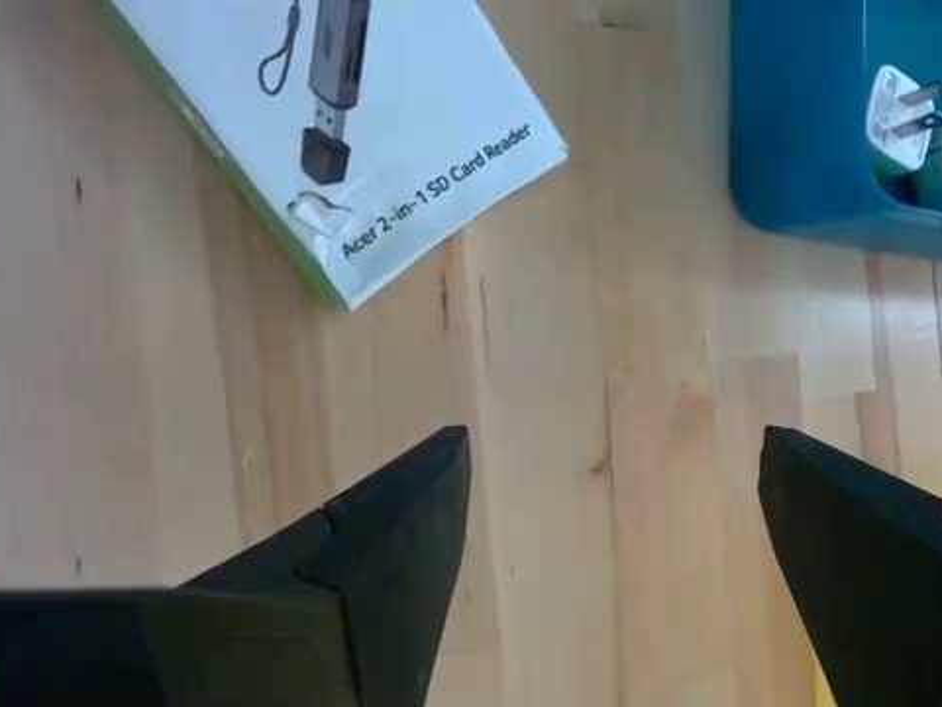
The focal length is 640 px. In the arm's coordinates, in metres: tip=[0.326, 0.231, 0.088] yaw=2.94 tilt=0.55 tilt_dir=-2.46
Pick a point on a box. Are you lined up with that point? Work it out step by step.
Box: pixel (360, 105)
Spot straight below the gripper: (489, 428)
Error right in the picture ≈ -0.042 m
Error up in the picture ≈ 0.089 m
Picture right, in the arm's axes = (cos(yaw), sin(yaw)) = (cos(2.94), sin(2.94)) = (-0.980, 0.200)
Picture up, in the arm's axes = (-sin(yaw), cos(yaw)) = (-0.200, -0.980)
Move = error right * picture right + error up * picture up = -0.042 * (-0.980, 0.200) + 0.089 * (-0.200, -0.980) = (0.023, -0.096) m
Goal = tip + move = (0.326, 0.231) + (0.023, -0.096) = (0.349, 0.135) m
Distance to move = sqrt(0.023^2 + (-0.096)^2) = 0.099 m
Lined up (within 0.02 m)? 0.099 >= 0.02, so no
